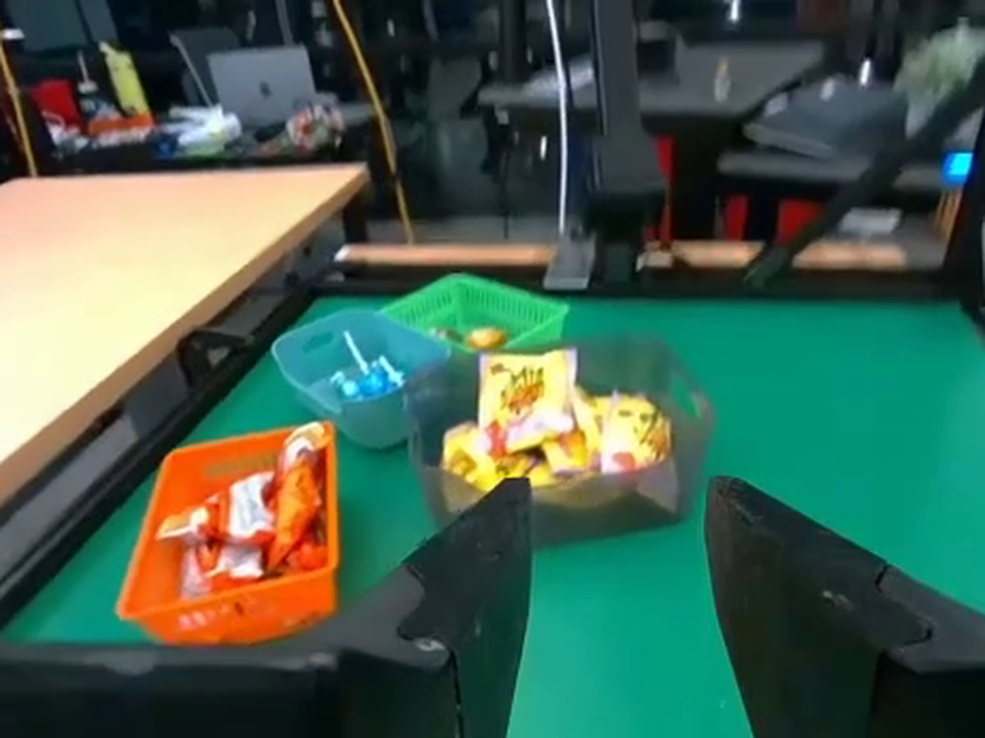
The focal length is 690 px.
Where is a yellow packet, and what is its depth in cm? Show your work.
Position in the image: (525, 380)
Edge pixels: (526, 355), (526, 448)
Apparent size = 448 - 355 = 93 px
Physical size ≈ 7.1 cm
Depth = focal length · physical size / apparent size = 690 · 7.1 / 93 = 52.7 cm
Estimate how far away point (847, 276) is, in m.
0.772
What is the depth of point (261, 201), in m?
1.113
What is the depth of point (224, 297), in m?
0.828
